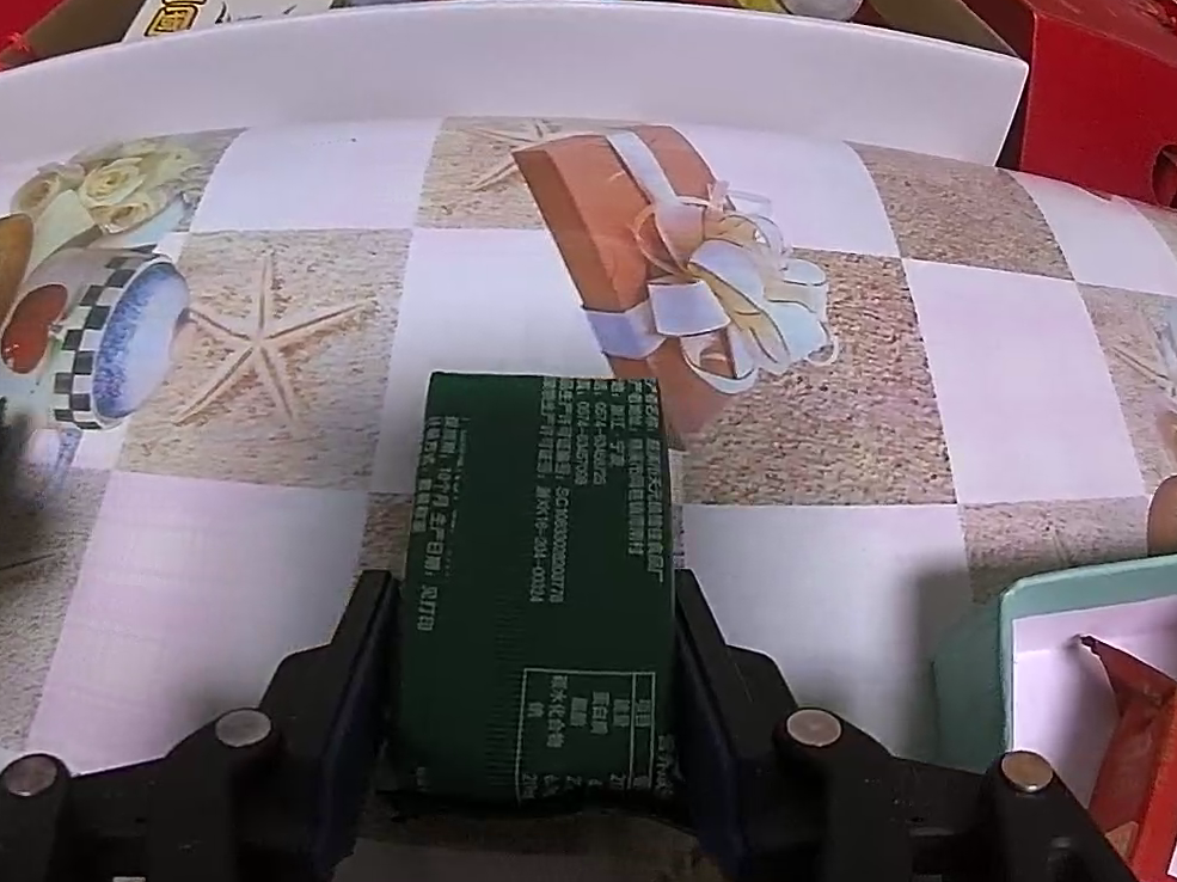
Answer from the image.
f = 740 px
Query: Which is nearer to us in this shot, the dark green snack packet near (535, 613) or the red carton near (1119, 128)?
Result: the dark green snack packet
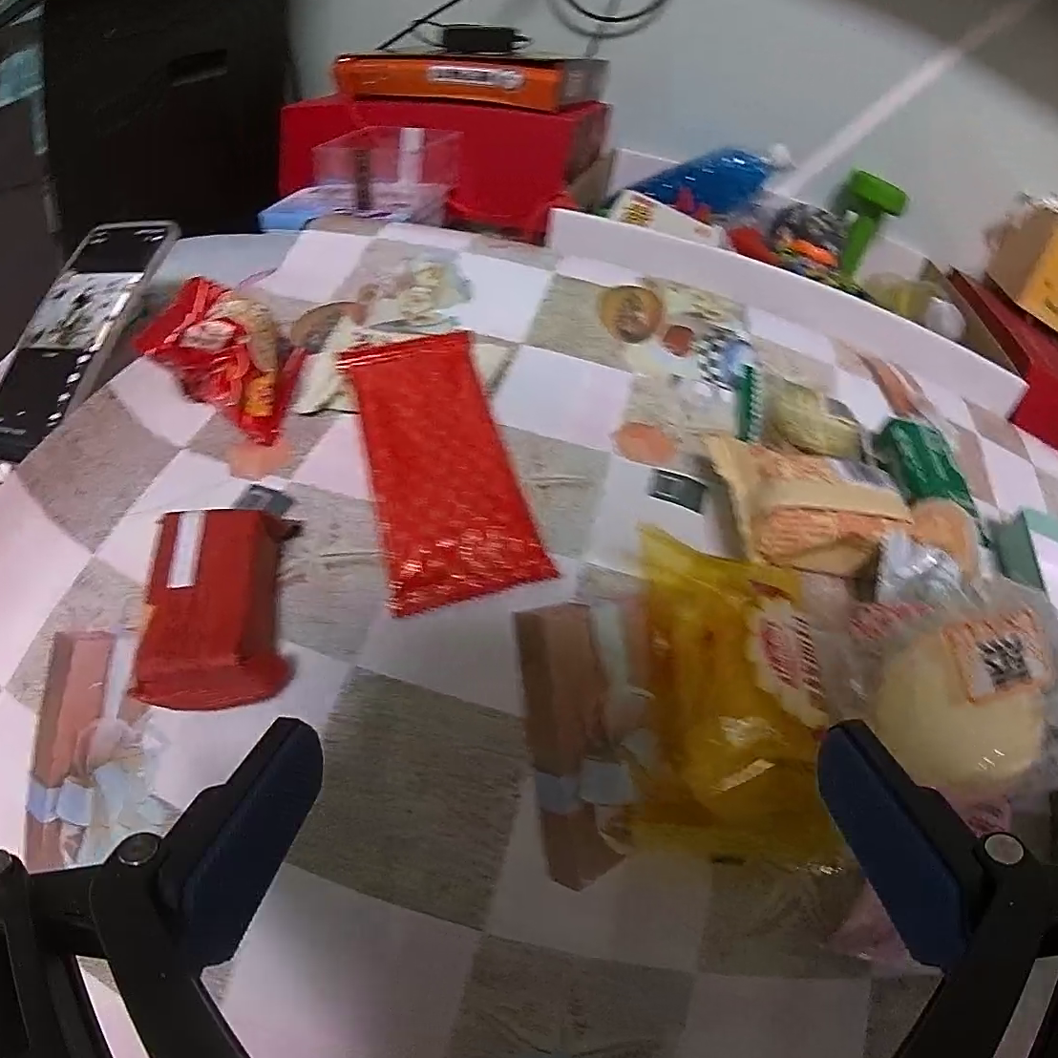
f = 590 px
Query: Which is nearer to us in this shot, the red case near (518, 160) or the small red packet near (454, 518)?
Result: the small red packet
